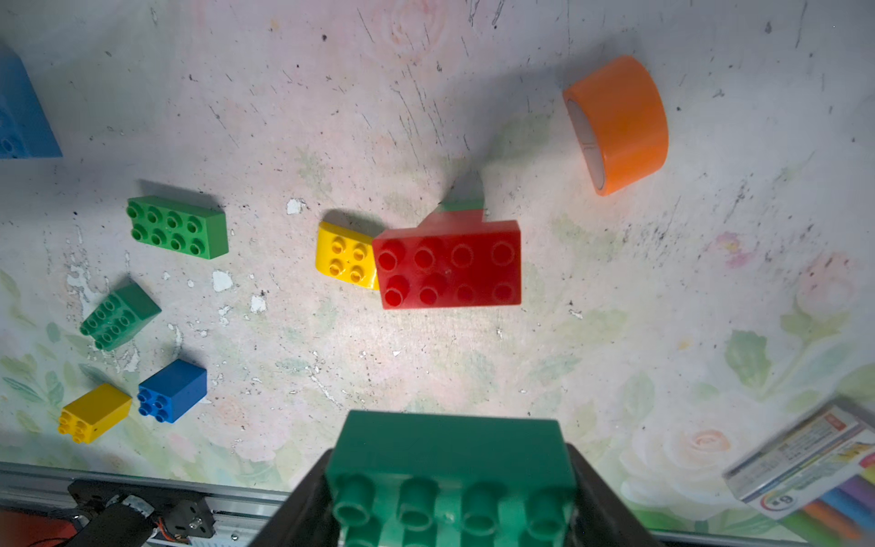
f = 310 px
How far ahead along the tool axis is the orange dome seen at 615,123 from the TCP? 11.3 centimetres
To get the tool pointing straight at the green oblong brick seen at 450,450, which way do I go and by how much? 0.2 centimetres right and 1.4 centimetres up
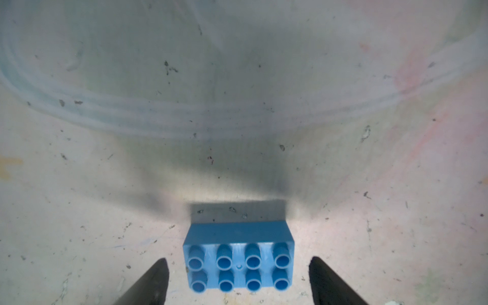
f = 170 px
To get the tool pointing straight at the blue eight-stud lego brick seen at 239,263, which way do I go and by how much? 0.0 centimetres right and 0.8 centimetres down
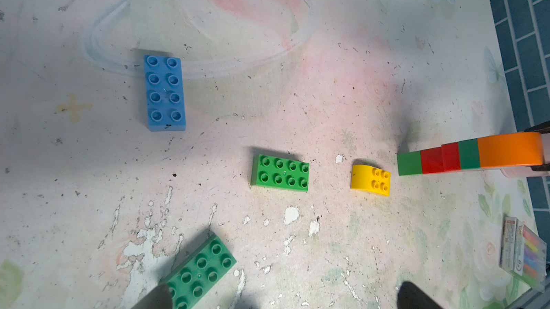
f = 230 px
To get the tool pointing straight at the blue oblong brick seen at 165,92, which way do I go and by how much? 11.1 centimetres left and 3.9 centimetres up
